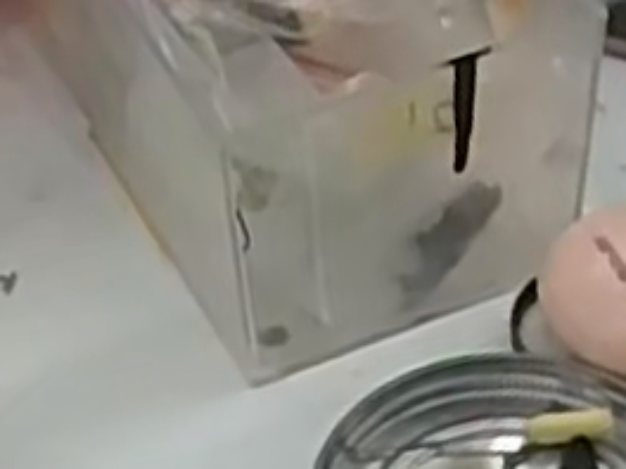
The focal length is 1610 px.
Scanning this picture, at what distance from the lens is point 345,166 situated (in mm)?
330

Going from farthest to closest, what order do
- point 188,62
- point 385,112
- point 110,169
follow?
point 110,169, point 188,62, point 385,112

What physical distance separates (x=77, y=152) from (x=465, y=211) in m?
0.117

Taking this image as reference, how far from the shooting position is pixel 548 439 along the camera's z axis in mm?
337

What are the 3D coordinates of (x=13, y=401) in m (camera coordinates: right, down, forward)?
(-0.068, 0.038, 0.363)

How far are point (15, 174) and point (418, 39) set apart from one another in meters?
0.115

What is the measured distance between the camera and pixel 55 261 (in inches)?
15.55

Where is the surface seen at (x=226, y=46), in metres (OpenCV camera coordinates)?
(-0.020, -0.044, 0.374)

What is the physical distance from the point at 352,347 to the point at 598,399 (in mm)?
58

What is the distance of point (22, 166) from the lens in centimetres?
42.3

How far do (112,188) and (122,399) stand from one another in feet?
0.233

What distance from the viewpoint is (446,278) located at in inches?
14.83

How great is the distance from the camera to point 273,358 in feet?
1.188

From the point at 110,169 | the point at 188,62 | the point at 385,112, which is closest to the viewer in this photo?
the point at 385,112

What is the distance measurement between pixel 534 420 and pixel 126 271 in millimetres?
109

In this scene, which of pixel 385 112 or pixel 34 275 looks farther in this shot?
pixel 34 275

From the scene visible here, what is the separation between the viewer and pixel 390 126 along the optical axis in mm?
329

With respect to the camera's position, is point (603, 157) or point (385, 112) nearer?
point (385, 112)

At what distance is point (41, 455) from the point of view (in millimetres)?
350

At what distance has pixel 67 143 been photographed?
16.75 inches

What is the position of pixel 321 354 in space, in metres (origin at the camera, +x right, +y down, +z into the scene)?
(0.002, 0.027, 0.365)

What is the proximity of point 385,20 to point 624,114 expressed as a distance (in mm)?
76

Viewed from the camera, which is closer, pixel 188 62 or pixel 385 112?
pixel 385 112
